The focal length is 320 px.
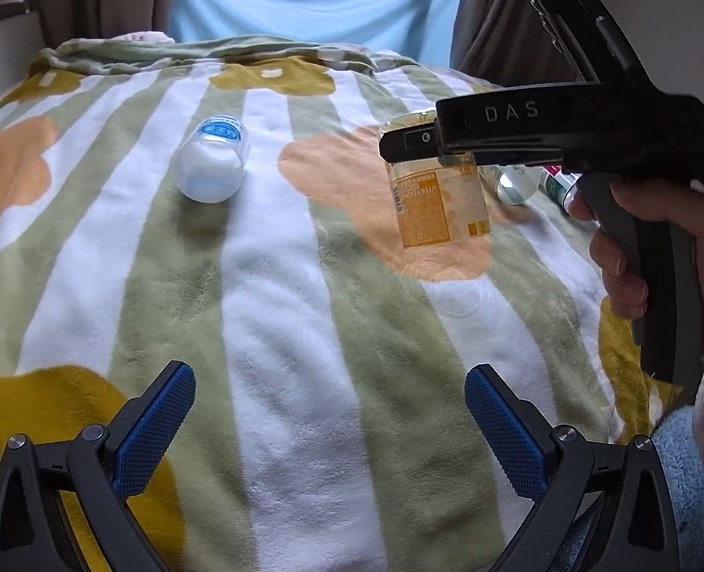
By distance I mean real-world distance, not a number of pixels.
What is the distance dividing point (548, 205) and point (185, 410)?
0.430 m

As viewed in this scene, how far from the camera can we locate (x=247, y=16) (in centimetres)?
78.5

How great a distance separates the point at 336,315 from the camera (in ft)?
0.641

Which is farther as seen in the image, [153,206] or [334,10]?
[334,10]

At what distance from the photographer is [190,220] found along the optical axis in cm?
22.8

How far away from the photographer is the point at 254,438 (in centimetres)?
13.8

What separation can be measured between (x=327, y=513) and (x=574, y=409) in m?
0.178

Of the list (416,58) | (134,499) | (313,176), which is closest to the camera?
(134,499)

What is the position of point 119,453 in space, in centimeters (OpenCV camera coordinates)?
(-5.7, 4.3, 5.6)

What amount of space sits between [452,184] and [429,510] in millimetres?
177

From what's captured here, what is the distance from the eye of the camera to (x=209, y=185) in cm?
23.6

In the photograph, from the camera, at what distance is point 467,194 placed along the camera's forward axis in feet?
0.552

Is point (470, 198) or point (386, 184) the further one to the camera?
point (386, 184)

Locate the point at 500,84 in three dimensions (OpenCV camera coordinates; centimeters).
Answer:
(60.9, -79.2, 100.5)

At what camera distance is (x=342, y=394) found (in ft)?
0.533

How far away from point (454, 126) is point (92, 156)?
1.292ft

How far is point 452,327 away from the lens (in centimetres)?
20.7

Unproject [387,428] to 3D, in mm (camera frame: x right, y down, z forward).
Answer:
(19, 74, 156)

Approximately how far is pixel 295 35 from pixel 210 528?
1.276 meters

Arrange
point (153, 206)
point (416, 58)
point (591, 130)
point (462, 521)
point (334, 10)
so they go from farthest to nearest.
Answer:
point (416, 58) → point (334, 10) → point (153, 206) → point (462, 521) → point (591, 130)

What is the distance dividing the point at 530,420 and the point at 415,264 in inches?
6.99

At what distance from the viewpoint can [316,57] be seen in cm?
56.7

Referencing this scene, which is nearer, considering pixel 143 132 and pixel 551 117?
pixel 551 117
